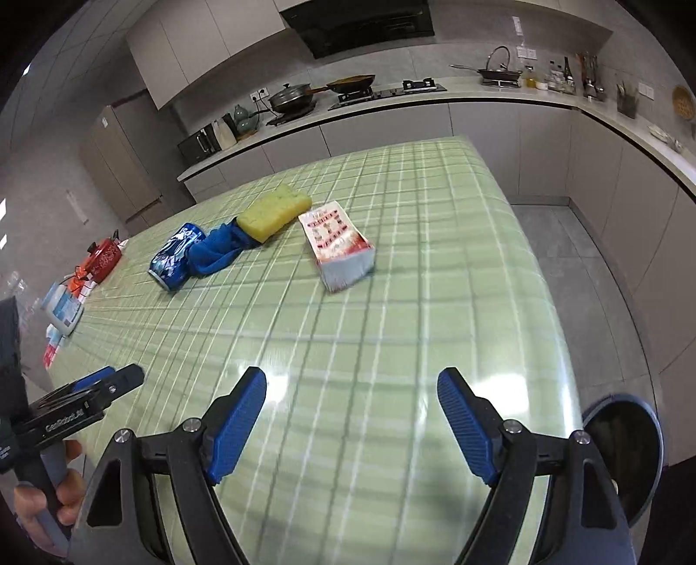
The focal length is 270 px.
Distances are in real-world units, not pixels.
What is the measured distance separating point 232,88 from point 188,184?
938 mm

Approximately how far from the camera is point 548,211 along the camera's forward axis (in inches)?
56.16

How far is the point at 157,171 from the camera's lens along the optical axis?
5.453ft

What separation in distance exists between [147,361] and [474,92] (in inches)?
68.62

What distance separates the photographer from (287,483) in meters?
0.151

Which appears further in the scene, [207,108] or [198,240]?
[207,108]

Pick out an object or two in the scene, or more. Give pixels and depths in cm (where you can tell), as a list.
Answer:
- carton [337, 243]: 25.6 cm
- bin [626, 451]

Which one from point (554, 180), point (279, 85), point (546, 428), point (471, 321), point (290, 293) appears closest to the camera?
point (546, 428)

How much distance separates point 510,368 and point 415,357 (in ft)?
0.236

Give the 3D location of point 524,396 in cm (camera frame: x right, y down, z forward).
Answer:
(11.7, 6.5, 14.3)

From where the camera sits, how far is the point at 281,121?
153.8cm

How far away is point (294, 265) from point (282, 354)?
0.384 feet

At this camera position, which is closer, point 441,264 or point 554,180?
point 441,264

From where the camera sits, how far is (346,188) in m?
0.393

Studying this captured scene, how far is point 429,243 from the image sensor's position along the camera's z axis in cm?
26.2

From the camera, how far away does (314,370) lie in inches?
8.15

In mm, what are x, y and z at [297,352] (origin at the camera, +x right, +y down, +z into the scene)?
(-46, 46, 223)

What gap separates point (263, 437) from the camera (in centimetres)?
17.9
